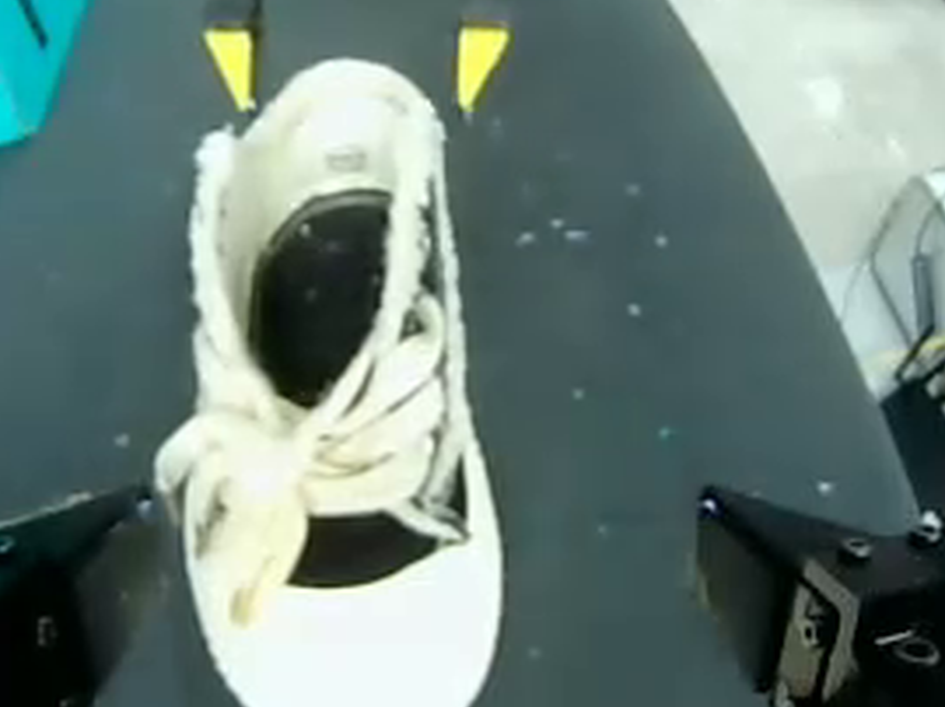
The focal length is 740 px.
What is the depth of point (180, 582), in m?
0.232
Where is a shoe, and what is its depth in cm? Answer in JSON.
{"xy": [320, 477], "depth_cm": 17.9}
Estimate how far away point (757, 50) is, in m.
1.503
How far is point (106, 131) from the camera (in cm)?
38.5
